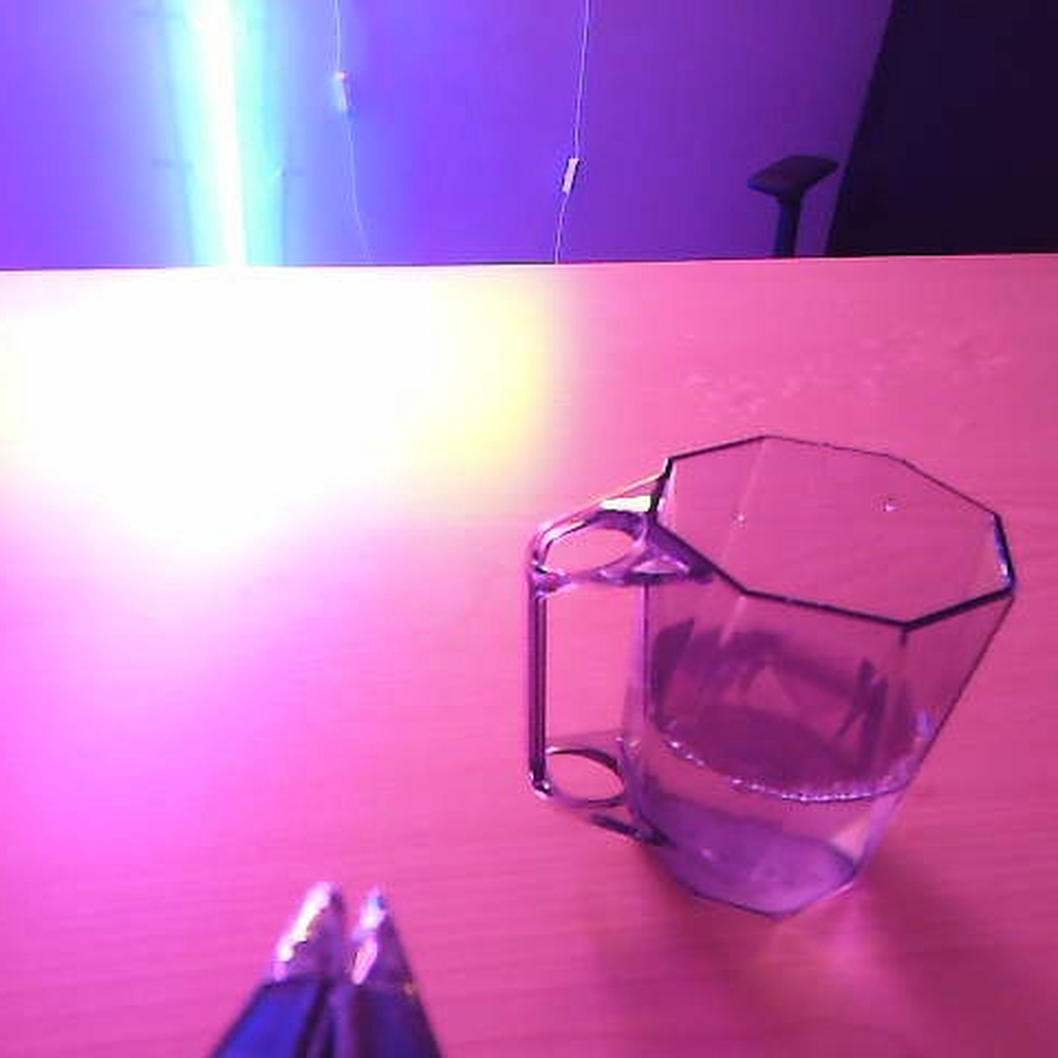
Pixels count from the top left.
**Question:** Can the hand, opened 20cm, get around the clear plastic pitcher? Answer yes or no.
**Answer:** Yes

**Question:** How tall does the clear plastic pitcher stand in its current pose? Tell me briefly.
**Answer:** It's 10.4cm tall.

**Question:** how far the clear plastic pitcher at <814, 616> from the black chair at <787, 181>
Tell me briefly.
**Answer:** That's roughly 147.8cm.

